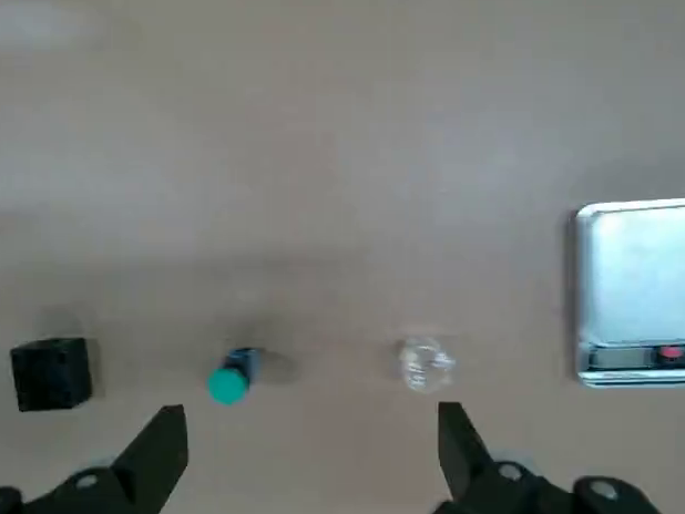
**Please tell me the depth of the measuring cup @ column 425, row 362 as seen from the camera.
1: 29.8 centimetres
2: 49.7 centimetres
3: 82.8 centimetres
4: 138.2 centimetres**
2: 49.7 centimetres

**Work out how far the green button @ column 229, row 380 is from the camera's viewpoint.
1: 82.7 centimetres
2: 43.2 centimetres**
2: 43.2 centimetres

**depth from camera for point column 246, row 336
1: 50.8 centimetres
2: 103.3 centimetres**
1: 50.8 centimetres

**Is the gap between the camera and point column 210, row 34 smaller than 20 centimetres?
1: No
2: Yes**
1: No

